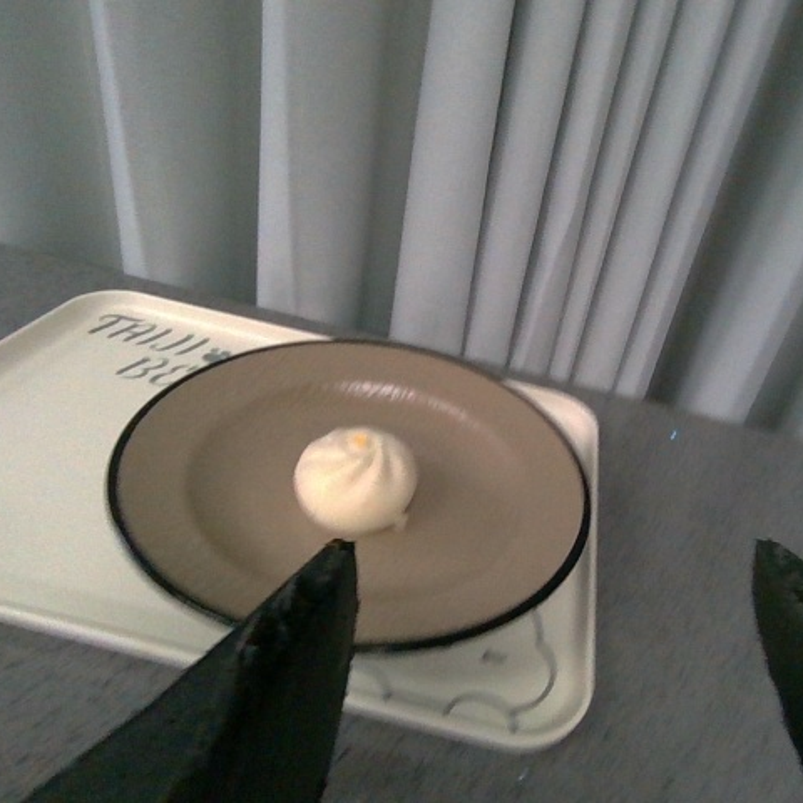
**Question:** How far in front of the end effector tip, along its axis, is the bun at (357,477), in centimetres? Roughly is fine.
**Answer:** 18 cm

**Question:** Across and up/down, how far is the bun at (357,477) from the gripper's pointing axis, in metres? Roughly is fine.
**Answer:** 0.07 m to the left and 0.11 m down

